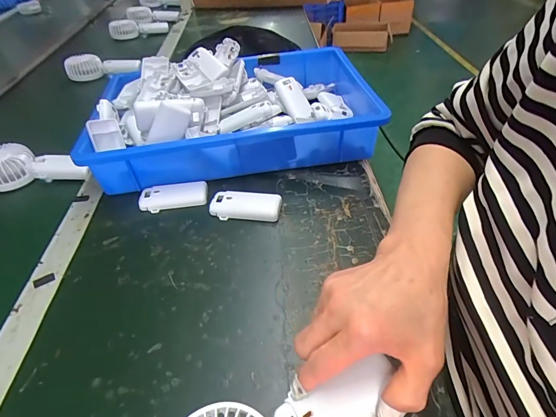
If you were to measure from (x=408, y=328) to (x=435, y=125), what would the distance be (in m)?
0.219

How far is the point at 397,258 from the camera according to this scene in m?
0.247

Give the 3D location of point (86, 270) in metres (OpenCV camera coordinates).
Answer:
(-0.227, 0.074, 0.413)

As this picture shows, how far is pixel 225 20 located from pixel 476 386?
1.256 m

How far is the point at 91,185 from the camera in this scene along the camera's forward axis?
0.529 metres

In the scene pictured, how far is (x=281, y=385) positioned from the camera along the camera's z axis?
0.988 ft

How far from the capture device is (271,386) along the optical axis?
30.1 cm

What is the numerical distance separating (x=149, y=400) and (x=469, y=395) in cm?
25.7

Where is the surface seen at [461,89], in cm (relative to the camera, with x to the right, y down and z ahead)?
(17.4, -11.2, 32.9)

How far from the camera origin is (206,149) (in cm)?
46.5

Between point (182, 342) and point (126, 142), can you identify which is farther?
point (126, 142)

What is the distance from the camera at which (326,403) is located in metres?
0.238

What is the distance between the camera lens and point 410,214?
278 millimetres

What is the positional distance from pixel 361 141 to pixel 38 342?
17.78 inches

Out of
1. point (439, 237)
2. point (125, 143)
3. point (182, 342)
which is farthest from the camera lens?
point (125, 143)

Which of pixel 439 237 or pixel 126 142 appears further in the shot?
pixel 126 142

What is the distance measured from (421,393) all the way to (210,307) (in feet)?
0.715

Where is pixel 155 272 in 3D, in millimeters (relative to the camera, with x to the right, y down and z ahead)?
(-142, 74, 405)

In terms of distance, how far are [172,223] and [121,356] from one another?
0.585 feet

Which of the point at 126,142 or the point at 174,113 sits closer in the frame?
the point at 174,113

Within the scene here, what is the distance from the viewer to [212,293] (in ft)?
1.234

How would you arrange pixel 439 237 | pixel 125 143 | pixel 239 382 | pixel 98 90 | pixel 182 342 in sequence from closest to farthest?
pixel 439 237 → pixel 239 382 → pixel 182 342 → pixel 125 143 → pixel 98 90

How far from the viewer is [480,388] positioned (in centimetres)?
25.1
